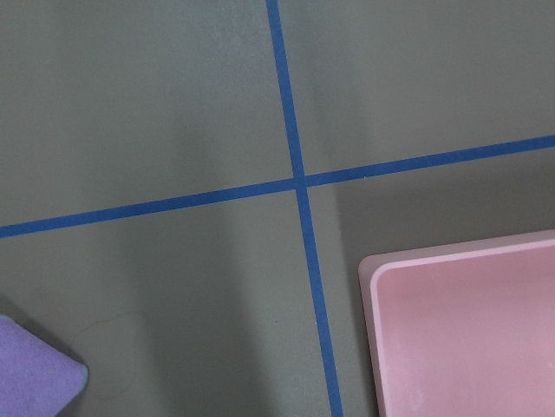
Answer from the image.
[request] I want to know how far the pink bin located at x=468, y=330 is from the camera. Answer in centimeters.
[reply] 34.7 centimeters
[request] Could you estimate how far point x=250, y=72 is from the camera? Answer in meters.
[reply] 0.356 meters
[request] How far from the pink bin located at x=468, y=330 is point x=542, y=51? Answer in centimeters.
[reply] 25.2 centimeters
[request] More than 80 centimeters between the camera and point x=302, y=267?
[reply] no
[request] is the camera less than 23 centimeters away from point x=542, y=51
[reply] no
